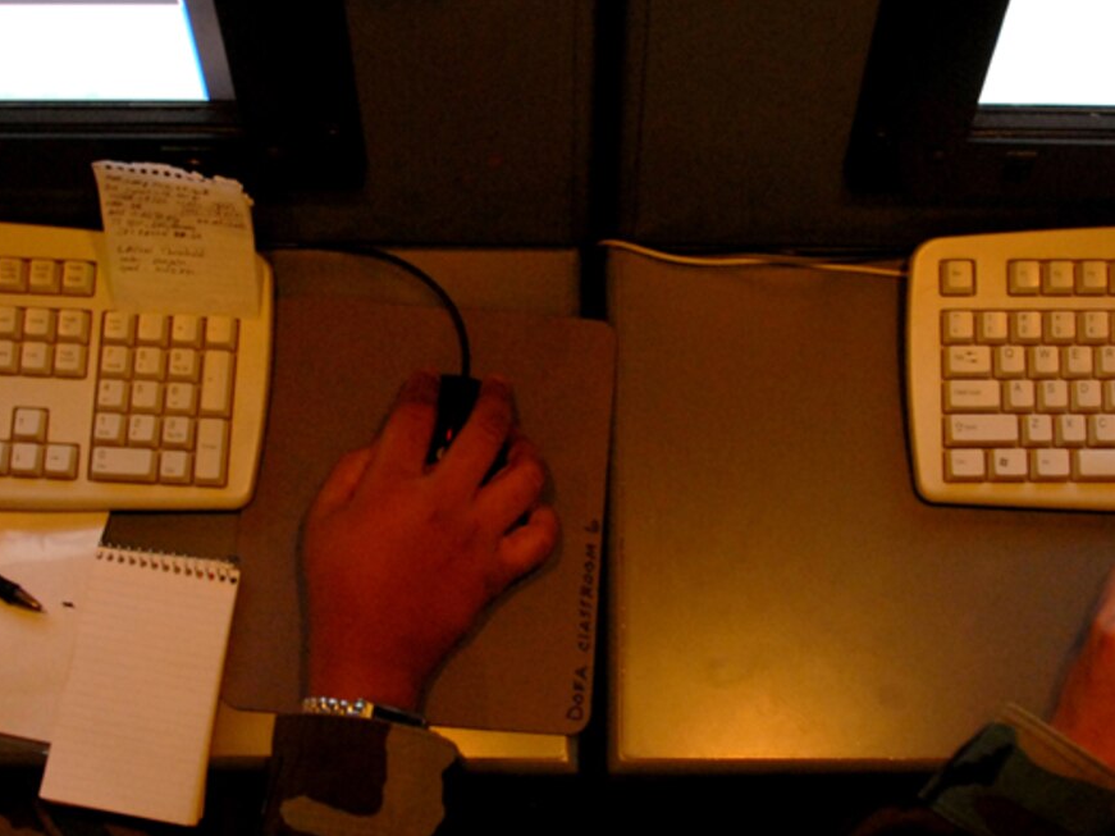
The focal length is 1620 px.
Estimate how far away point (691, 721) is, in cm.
88.4
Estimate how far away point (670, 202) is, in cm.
96.0
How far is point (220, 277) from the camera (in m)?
0.910
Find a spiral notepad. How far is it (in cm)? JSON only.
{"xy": [142, 683], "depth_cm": 87.4}
